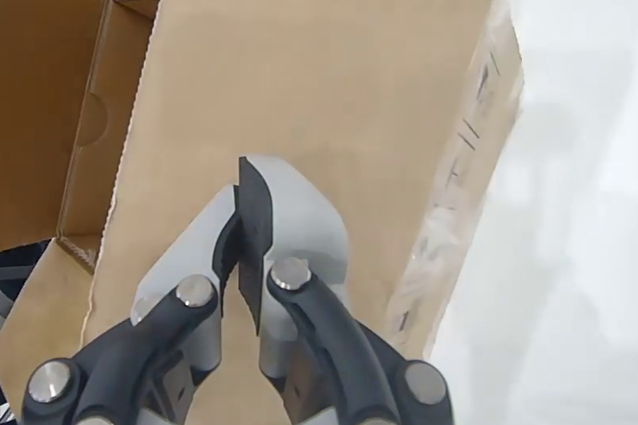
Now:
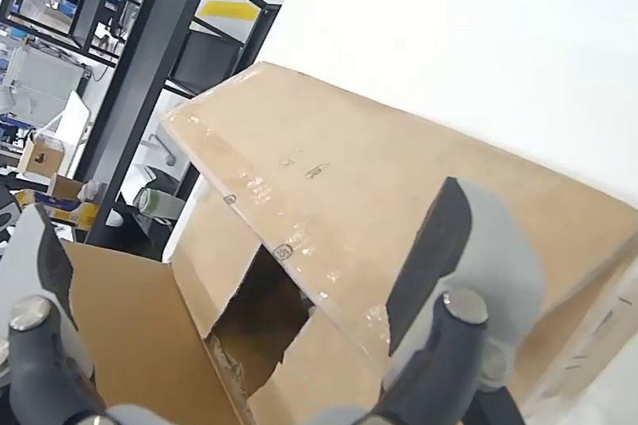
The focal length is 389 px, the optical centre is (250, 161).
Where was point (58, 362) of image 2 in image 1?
on the gripper
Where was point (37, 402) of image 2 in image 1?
on the gripper
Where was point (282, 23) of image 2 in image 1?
out of view
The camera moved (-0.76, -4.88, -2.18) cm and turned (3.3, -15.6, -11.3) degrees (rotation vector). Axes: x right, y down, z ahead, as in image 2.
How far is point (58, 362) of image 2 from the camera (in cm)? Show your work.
Same point in image 1: it moves with the camera, so can't triangulate
Depth by eye: about 6.9 cm
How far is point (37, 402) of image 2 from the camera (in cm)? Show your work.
Same point in image 1: it moves with the camera, so can't triangulate
Depth by eye: about 6.2 cm
